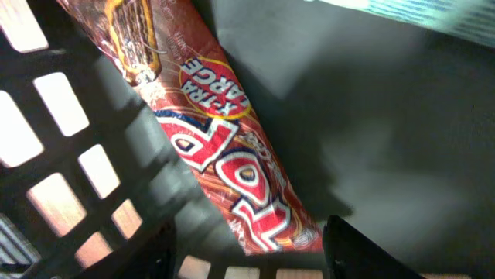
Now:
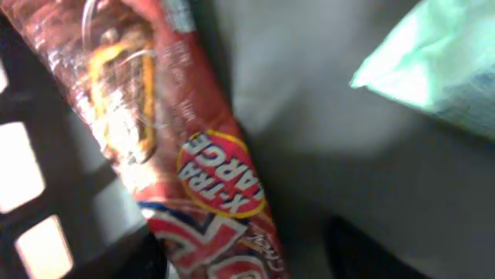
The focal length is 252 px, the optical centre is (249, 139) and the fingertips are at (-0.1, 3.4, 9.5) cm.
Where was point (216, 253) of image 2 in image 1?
[218, 148]
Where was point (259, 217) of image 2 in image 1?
[247, 118]
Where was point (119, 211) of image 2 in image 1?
[145, 140]
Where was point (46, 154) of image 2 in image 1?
[85, 97]
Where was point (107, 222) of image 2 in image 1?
[138, 149]
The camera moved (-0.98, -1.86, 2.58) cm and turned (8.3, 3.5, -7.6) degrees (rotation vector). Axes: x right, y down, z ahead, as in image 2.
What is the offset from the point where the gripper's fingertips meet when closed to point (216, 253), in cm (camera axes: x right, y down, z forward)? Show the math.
Same point in image 1: (218, 148)
Lens distortion: small
With the camera's turn undone = (218, 148) rotated by (-8.3, -3.5, 7.6) degrees = (198, 180)
Shift in y = 180 − 253 = -73 px
Pixels from centre = 180 − 139 = 41 px
Depth = (focal length × move down − pixels from centre × move ahead) ÷ shift = (252 × (-1.86) − 41 × 2.58) ÷ (-73) = (-468.72 − 105.78) ÷ (-73) = -574.5 ÷ (-73) = 7.9 cm
Right of the camera = (x − centre x) × depth ÷ focal length = (216 − 249) × 7.9 ÷ 252 = -1.0 cm
Down from the camera = (y − centre y) × depth ÷ focal length = (253 − 139) × 7.9 ÷ 252 = 3.6 cm
From the fingertips = (right, down, depth) − fingertips = (-1.0, 3.6, 7.9) − (-0.1, 3.4, 9.5) = (-0.9, 0.2, -1.6) cm
Is that point where the fingertips would close? yes
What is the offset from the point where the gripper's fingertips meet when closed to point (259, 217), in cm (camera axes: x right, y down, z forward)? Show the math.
Same point in image 1: (247, 118)
Lens distortion: small
With the camera's turn undone = (247, 118) rotated by (-8.3, -3.5, 7.6) degrees = (232, 153)
Shift in y = 153 − 217 = -64 px
Pixels from centre = 153 − 139 = 14 px
Depth = (focal length × move down − pixels from centre × move ahead) ÷ shift = (252 × (-1.86) − 14 × 2.58) ÷ (-64) = (-468.72 − 36.12) ÷ (-64) = -504.84 ÷ (-64) = 7.9 cm
Right of the camera = (x − centre x) × depth ÷ focal length = (259 − 249) × 7.9 ÷ 252 = 0.3 cm
Down from the camera = (y − centre y) × depth ÷ focal length = (217 − 139) × 7.9 ÷ 252 = 2.4 cm
From the fingertips = (right, down, depth) − fingertips = (0.3, 2.4, 7.9) − (-0.1, 3.4, 9.5) = (0.4, -1.0, -1.6) cm
Is that point where the fingertips would close? maybe
